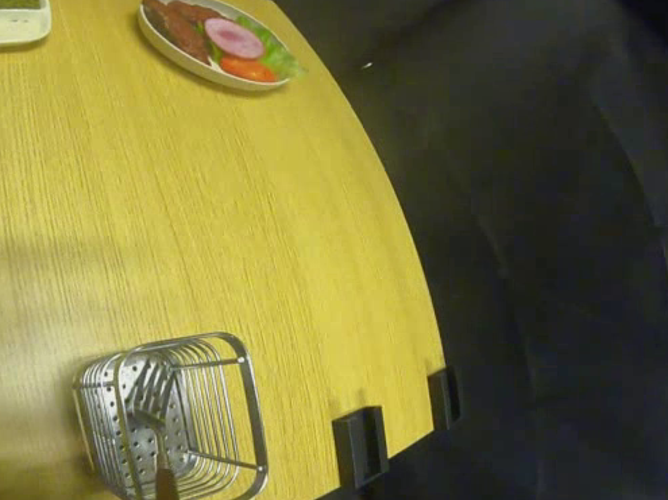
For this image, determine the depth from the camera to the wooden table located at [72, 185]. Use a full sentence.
The depth at the wooden table located at [72, 185] is 11.5 inches.
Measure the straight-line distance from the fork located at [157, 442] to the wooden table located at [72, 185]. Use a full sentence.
The estimated distance from the wooden table located at [72, 185] to the fork located at [157, 442] is 9.2 inches.
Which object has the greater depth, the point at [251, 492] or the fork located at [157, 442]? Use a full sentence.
Seen from the camera, of the point at [251, 492] and the fork located at [157, 442] the further one is the fork located at [157, 442].
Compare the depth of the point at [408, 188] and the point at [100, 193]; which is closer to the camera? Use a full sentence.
Looking at the point at [408, 188] and the point at [100, 193], the camera sits closer to the point at [100, 193].
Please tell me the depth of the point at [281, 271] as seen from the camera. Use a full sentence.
The distance between the lens and the point at [281, 271] is 16.2 inches.
